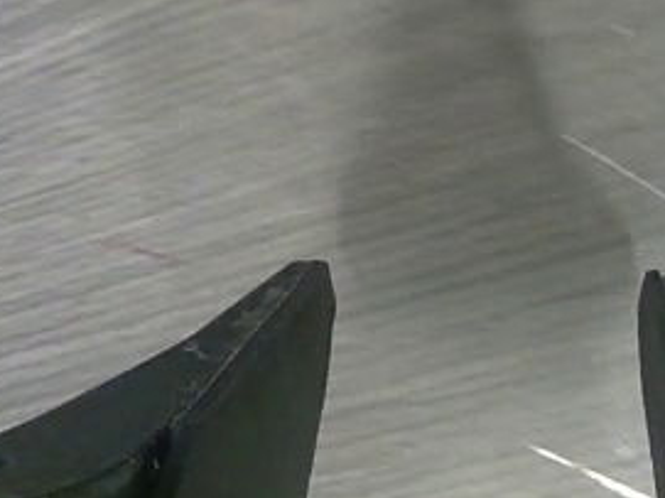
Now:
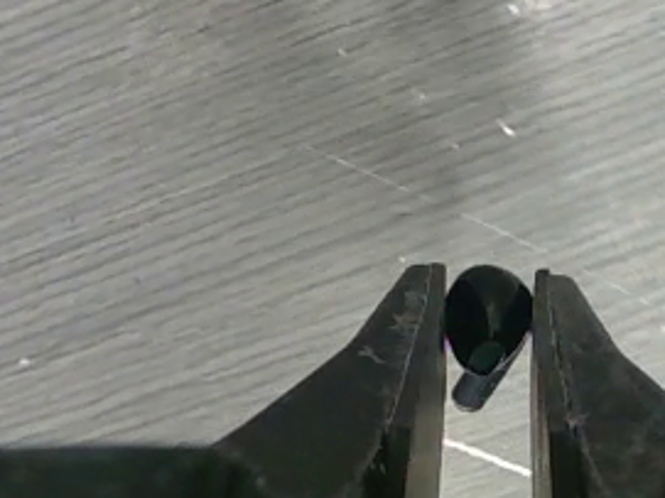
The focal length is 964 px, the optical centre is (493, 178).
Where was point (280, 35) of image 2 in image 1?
[560, 6]
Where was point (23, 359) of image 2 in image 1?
hidden
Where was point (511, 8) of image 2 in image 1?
out of view
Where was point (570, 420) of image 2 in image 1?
on the gripper
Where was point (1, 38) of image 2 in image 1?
out of view
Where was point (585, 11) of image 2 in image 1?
out of view
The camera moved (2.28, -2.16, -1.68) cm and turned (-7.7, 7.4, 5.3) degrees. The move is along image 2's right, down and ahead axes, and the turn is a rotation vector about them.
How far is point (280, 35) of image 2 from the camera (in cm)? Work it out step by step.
Same point in image 1: (560, 6)
Lens distortion: small
Without the rotation = (560, 6) rotated by (7.7, -7.4, -5.3) degrees = (413, -132)
Parallax in y = -132 - 35 = -167 px
Pixels from centre = -132 - 178 = -310 px
Depth = (focal length * move down - pixels from centre * move ahead) / parallax = (964 * (-2.16) - (-310) * (-1.68)) / (-167) = (-2082.24 - 520.8) / (-167) = -2603.04 / (-167) = 15.6 cm
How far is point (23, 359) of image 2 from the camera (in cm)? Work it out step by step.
Same point in image 1: hidden, so can't triangulate
Depth by eye ≈ 18.5 cm
